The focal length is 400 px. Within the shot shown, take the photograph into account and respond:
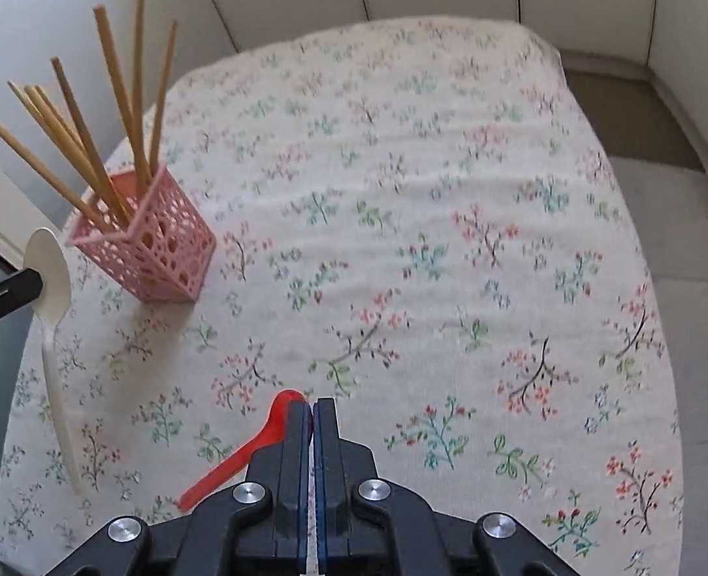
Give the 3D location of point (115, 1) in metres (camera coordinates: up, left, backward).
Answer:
(0.597, 0.459, -0.550)

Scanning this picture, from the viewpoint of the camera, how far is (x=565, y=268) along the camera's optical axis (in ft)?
0.901

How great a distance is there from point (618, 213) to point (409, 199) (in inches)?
7.42

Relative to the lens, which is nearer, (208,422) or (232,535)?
(232,535)

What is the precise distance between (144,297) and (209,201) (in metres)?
0.124

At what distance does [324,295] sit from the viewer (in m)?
0.304

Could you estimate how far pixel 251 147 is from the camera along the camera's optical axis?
433 mm

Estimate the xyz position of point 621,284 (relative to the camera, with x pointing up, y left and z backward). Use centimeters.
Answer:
(0.6, -20.5, -25.6)

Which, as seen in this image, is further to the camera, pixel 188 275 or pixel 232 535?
pixel 188 275

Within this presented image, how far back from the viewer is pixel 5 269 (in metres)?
0.333

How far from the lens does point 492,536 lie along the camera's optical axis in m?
0.063

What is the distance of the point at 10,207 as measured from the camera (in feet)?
1.088

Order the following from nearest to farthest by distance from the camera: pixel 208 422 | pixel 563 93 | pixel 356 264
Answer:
pixel 208 422
pixel 356 264
pixel 563 93

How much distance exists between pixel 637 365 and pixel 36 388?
1.748 ft

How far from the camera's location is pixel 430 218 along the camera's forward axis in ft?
1.057

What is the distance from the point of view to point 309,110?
0.448 meters

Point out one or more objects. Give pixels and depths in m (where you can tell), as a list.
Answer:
- basket (147, 248): 0.268 m
- floral tablecloth (422, 208): 0.328 m
- red plastic spoon (252, 447)
- white spoon (53, 313): 0.183 m

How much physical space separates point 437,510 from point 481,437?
0.053m
